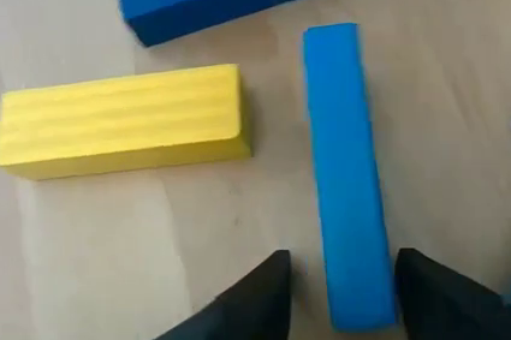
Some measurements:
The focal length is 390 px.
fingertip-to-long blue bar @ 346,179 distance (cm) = 3
